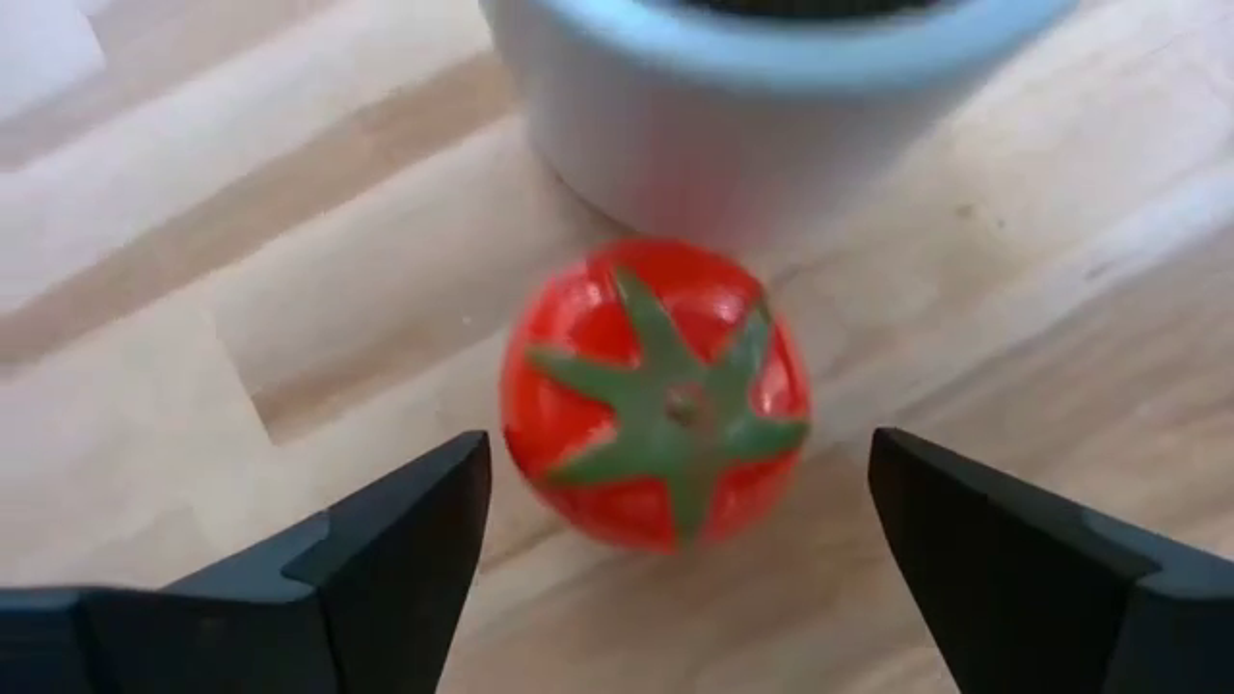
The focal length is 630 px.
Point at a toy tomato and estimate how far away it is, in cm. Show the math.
Location: (658, 392)
Edge pixels: (576, 266), (728, 532)
Span in pixels = √((728 − 576)² + (532 − 266)²) = 306 px
True span ≈ 4.9 cm
Depth = focal length × true span ÷ span in pixels = 630 × 4.9 ÷ 306 = 10.1 cm
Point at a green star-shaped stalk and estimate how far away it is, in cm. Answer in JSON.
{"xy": [691, 432], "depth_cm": 9.4}
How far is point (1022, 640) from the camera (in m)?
0.070
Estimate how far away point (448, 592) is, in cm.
8.8
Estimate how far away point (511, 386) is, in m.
0.101
